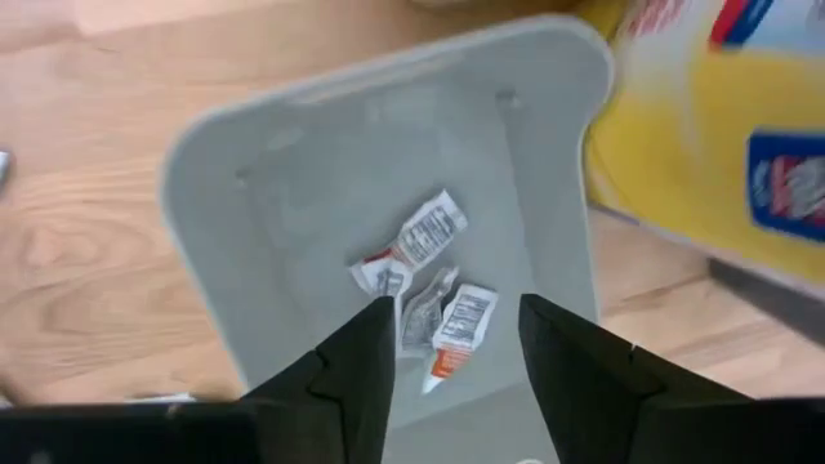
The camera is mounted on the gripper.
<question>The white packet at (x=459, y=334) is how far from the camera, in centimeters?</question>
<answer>23.0cm</answer>
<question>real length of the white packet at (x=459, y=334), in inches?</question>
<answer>2.4in</answer>
